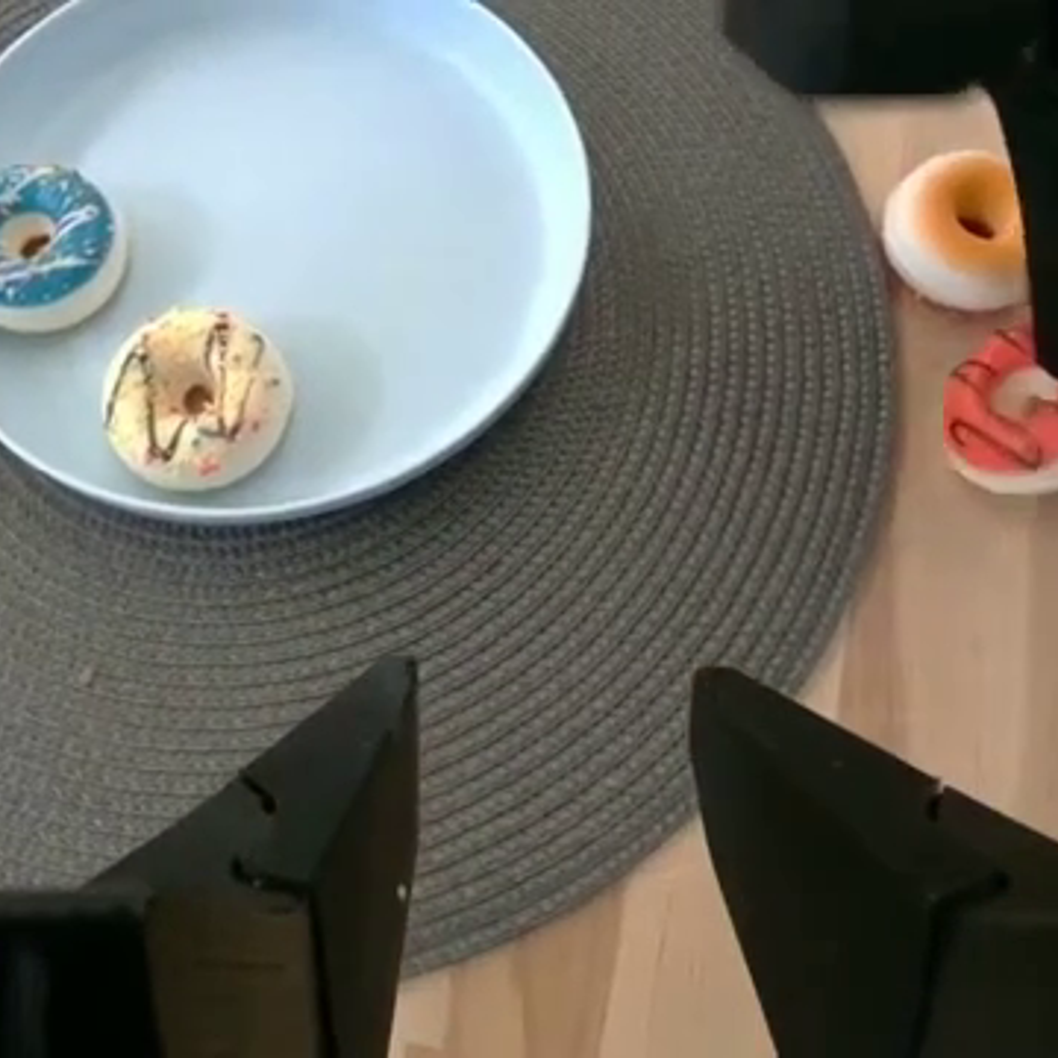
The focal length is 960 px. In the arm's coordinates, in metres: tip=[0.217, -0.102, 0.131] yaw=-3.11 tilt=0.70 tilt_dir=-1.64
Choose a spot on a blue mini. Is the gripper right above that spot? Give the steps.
Blue mini: at (27, 242)
Spot straight below the gripper: (485, 799)
Error right in the image ≈ -0.127 m
Error up in the image ≈ 0.147 m
Image right, in the arm's axes = (cos(yaw), sin(yaw)) = (cos(-3.11), sin(-3.11)) = (-1.000, -0.032)
Image up, in the arm's axes = (-sin(yaw), cos(yaw)) = (0.032, -1.000)
Move = error right · image right + error up · image up = -0.127 · (-1.000, -0.032) + 0.147 · (0.032, -1.000) = (0.132, -0.143) m
New position = tip + move = (0.217, -0.102) + (0.132, -0.143) = (0.349, -0.245) m
Length of the move = √(0.132² + (-0.143)²) = 0.195 m
Lined up (within 0.02 m)? 0.195 ≥ 0.02, so no
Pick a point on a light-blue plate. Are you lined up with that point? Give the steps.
Light-blue plate: at (389, 177)
Spot straight below the gripper: (485, 799)
Error right in the image ≈ -0.028 m
Error up in the image ≈ 0.176 m
Image right, in the arm's axes = (cos(yaw), sin(yaw)) = (cos(-3.11), sin(-3.11)) = (-1.000, -0.032)
Image up, in the arm's axes = (-sin(yaw), cos(yaw)) = (0.032, -1.000)
Move = error right · image right + error up · image up = -0.028 · (-1.000, -0.032) + 0.176 · (0.032, -1.000) = (0.034, -0.175) m
New position = tip + move = (0.217, -0.102) + (0.034, -0.175) = (0.251, -0.277) m
Length of the move = √(0.034² + (-0.175)²) = 0.178 m
Lined up (within 0.02 m)? 0.178 ≥ 0.02, so no
